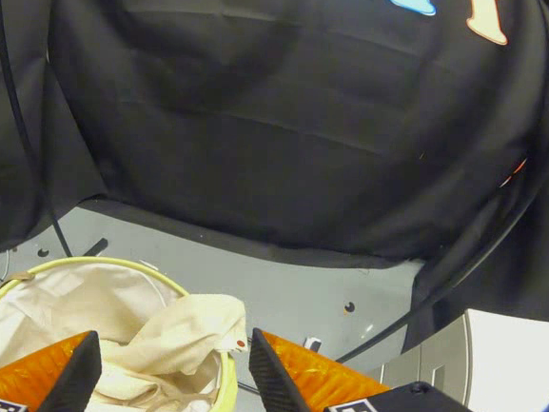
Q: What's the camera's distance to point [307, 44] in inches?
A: ~29.0 inches
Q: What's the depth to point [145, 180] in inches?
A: ~39.0 inches
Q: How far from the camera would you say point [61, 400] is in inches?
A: ~2.5 inches
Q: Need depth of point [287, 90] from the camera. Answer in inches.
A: ~32.4 inches
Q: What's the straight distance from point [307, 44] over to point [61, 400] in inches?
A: ~35.7 inches
